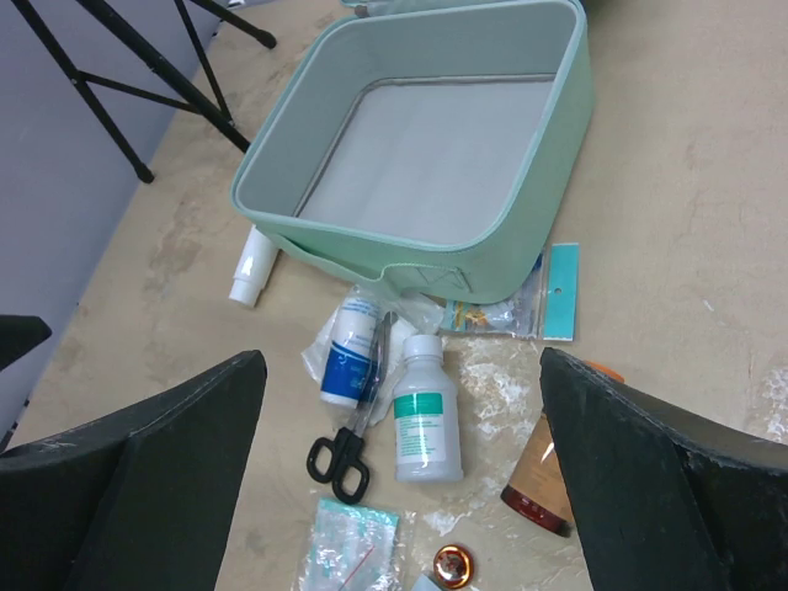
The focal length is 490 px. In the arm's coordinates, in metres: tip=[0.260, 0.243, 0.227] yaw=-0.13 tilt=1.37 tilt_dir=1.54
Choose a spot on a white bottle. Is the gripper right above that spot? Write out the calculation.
White bottle: at (425, 393)
Spot straight below the gripper: (530, 451)
Error right in the picture ≈ -0.063 m
Error up in the picture ≈ 0.041 m
Picture right, in the arm's axes = (cos(yaw), sin(yaw)) = (cos(-0.13), sin(-0.13)) = (0.992, -0.130)
Picture up, in the arm's axes = (-sin(yaw), cos(yaw)) = (0.130, 0.992)
Move = error right · picture right + error up · picture up = -0.063 · (0.992, -0.130) + 0.041 · (0.130, 0.992) = (-0.057, 0.049) m
New position = tip + move = (0.260, 0.243) + (-0.057, 0.049) = (0.203, 0.292) m
Distance to move = √((-0.057)² + 0.049²) = 0.075 m
Lined up (within 0.02 m)? 0.075 ≥ 0.02, so no
